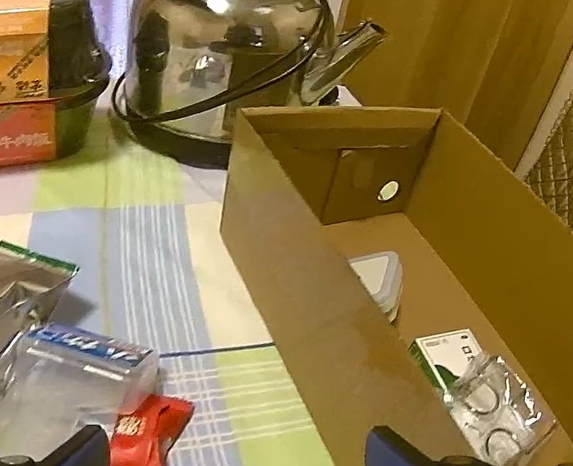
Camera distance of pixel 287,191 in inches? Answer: 13.1 inches
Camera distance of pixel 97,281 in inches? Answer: 15.7 inches
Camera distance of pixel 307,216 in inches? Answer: 12.3 inches
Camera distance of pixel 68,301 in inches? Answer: 14.9 inches
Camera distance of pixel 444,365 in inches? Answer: 14.4 inches
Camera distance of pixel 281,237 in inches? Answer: 13.8 inches
